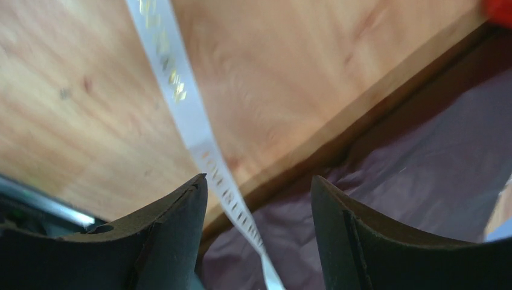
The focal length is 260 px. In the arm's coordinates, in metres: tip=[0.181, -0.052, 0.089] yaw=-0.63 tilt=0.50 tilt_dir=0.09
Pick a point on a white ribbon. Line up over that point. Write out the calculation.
White ribbon: at (151, 12)
Spot straight below the gripper: (218, 115)
Offset right in the picture ≈ -0.038 m
Offset up in the picture ≈ 0.078 m
Picture right, in the arm's axes = (cos(yaw), sin(yaw)) = (cos(-0.63), sin(-0.63)) = (0.808, -0.589)
Picture up, in the arm's axes = (-sin(yaw), cos(yaw)) = (0.589, 0.808)
Move = offset right × picture right + offset up × picture up = -0.038 × (0.808, -0.589) + 0.078 × (0.589, 0.808) = (0.015, 0.085) m
New position = tip + move = (0.181, -0.052) + (0.015, 0.085) = (0.196, 0.033) m
Length of the move = √(0.015² + 0.085²) = 0.086 m
Lined up already (within 0.02 m)? 0.086 ≥ 0.02, so no
